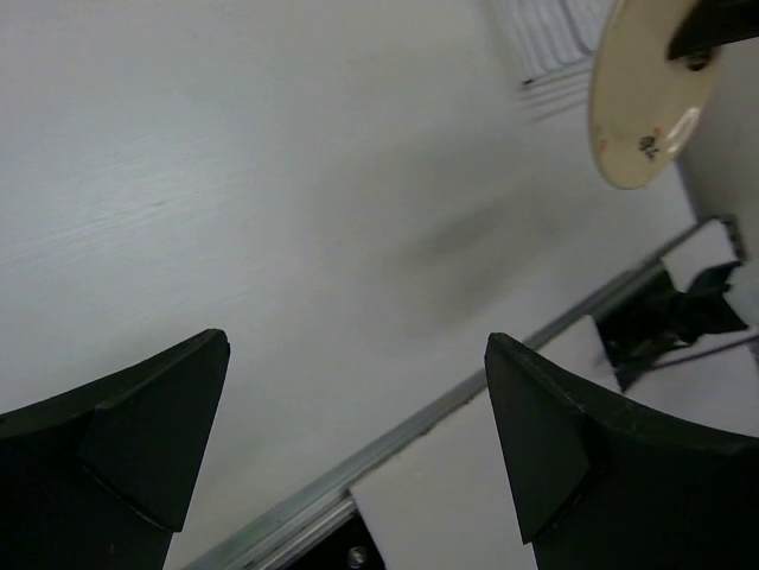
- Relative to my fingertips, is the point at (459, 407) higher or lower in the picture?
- lower
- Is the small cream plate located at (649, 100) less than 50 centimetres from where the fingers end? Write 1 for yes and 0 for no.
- 1
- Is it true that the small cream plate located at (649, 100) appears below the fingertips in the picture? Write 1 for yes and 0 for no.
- 0
